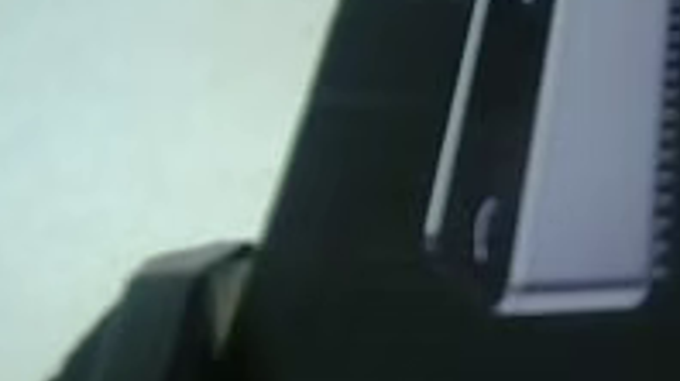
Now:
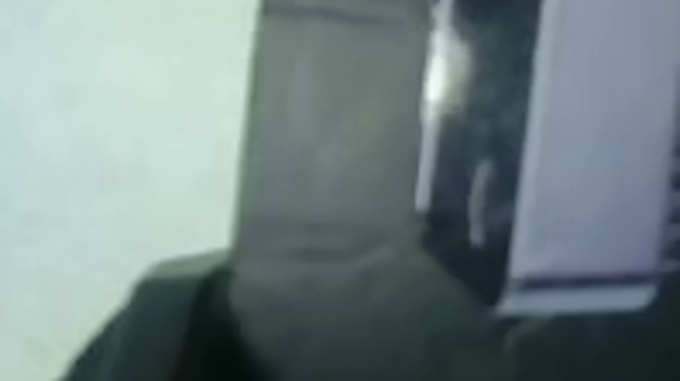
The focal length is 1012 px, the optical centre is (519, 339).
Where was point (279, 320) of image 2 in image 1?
moved
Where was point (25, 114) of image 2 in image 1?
out of view
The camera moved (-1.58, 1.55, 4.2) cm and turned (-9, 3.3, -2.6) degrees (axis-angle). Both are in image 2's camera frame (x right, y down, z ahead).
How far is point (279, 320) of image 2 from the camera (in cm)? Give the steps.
Match in image 1: it moved, so can't triangulate
Depth ≈ 9.5 cm
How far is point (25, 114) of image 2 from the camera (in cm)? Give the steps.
Match in image 1: out of view, so can't triangulate
Depth ≈ 14.7 cm
